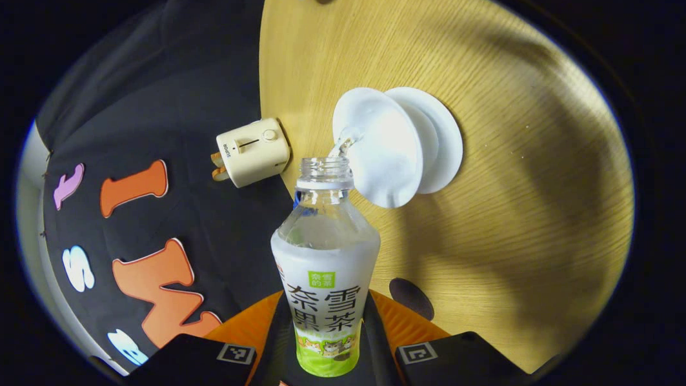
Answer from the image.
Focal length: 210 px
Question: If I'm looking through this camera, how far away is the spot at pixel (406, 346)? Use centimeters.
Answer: The depth is 6.4 centimeters.

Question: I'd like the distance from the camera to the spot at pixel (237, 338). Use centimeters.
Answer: The depth is 6.8 centimeters.

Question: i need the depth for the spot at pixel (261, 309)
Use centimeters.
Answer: Roughly 10.2 centimeters.

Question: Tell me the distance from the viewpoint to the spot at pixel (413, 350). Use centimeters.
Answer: Around 5.9 centimeters.

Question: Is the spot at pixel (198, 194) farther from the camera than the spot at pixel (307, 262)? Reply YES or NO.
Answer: YES

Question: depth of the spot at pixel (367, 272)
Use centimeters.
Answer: 9.9 centimeters or so.

